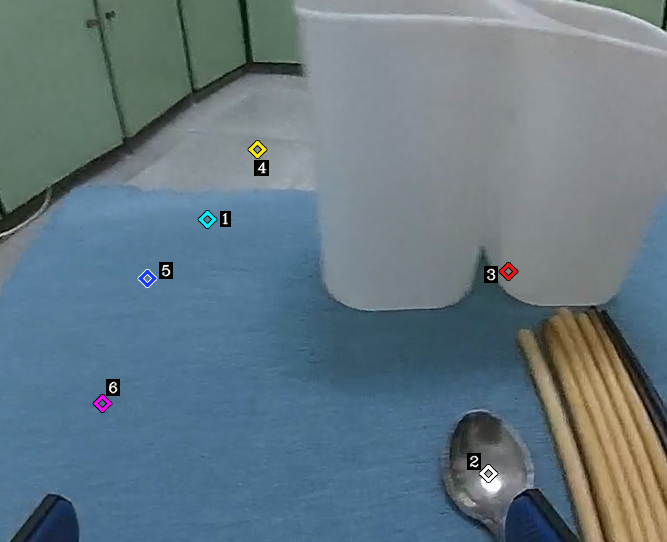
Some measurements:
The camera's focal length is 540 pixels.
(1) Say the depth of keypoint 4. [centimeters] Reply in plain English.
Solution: The camera sees keypoint 4 at a depth of 156.5 cm.
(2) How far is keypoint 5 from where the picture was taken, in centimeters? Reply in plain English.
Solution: The estimated depth of keypoint 5 from the camera is 24.5 cm.
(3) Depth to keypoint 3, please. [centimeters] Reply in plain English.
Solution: Along the camera's viewing axis, keypoint 3 is 22.3 cm out.
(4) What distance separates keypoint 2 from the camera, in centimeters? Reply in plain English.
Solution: Looking through the camera, keypoint 2 is about 15.4 cm away.
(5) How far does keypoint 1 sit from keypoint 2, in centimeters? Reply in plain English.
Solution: The direct distance between keypoint 2 and keypoint 1 works out to 19.7 cm.
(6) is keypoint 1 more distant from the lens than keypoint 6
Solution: Yes
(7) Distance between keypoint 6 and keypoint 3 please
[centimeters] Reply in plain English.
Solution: A straight line from keypoint 6 to keypoint 3 would be 17.6 cm long.
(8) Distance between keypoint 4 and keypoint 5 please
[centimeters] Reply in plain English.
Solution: Measured point to point, keypoint 4 and keypoint 5 are 137.9 cm apart.
